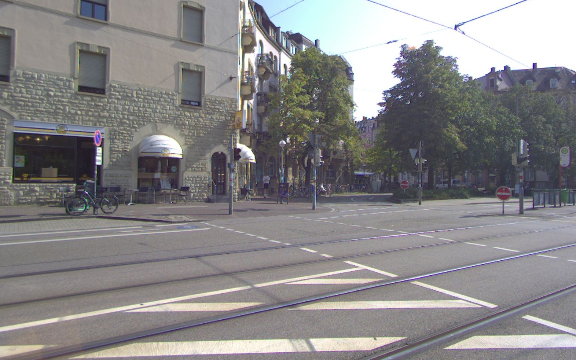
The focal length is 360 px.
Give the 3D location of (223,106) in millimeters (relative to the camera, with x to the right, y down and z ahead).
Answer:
(-3792, -4137, 20808)

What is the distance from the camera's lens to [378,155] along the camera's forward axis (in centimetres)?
5290

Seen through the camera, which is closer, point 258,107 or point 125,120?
point 125,120

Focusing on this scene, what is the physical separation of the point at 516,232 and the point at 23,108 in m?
19.0

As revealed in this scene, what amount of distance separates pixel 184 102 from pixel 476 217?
1490 centimetres

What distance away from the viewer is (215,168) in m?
20.9

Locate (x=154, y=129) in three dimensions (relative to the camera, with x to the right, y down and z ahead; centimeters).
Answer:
(-700, -252, 1853)

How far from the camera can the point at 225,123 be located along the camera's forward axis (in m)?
20.9

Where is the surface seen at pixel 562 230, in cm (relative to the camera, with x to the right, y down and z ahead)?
(781, 138, 1076)

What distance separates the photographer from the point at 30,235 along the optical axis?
9085 mm

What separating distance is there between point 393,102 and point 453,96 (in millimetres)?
4847

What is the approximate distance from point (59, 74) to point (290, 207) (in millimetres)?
12414

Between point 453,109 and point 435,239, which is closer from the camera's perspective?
point 435,239

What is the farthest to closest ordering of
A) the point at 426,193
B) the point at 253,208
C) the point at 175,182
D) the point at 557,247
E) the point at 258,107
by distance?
1. the point at 258,107
2. the point at 426,193
3. the point at 175,182
4. the point at 253,208
5. the point at 557,247

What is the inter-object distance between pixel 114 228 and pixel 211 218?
12.4ft

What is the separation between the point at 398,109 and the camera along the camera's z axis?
1224 inches

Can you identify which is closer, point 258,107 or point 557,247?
point 557,247

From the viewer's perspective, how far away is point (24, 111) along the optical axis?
1511cm

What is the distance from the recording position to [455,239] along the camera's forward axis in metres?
8.89

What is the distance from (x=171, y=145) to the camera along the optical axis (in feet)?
59.4

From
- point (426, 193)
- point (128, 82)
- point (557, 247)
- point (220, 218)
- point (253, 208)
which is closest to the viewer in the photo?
point (557, 247)

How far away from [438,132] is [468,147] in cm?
386

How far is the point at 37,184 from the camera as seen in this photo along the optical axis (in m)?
15.5
